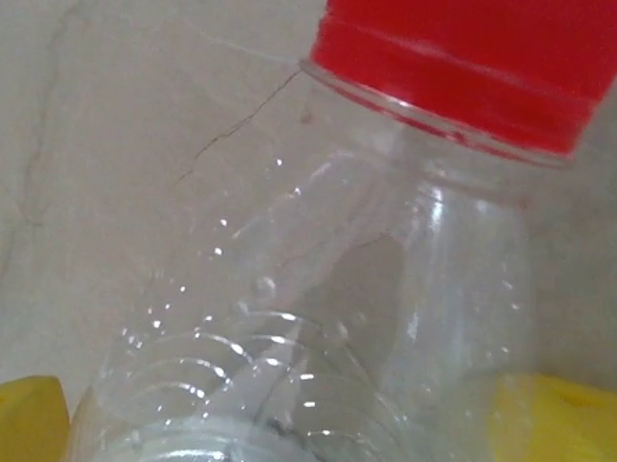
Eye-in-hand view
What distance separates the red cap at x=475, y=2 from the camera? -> Approx. 6.8 centimeters.
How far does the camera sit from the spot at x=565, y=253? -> Approx. 9.0 centimeters.
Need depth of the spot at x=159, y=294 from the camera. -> Approx. 13.6 centimeters.
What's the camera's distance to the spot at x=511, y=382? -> Approx. 9.2 centimeters.
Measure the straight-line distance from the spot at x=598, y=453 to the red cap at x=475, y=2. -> Approx. 5.7 centimeters.
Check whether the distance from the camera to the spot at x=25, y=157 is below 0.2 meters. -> Yes.
